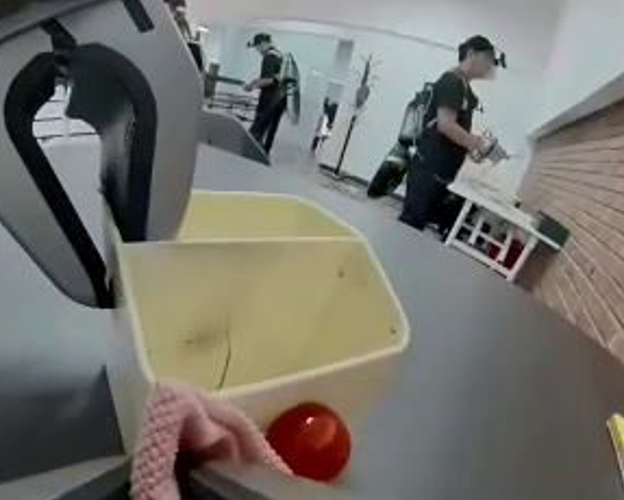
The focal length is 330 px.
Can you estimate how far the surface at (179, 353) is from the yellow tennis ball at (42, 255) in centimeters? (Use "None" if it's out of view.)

None

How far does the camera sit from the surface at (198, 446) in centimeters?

Around 8.3 cm.

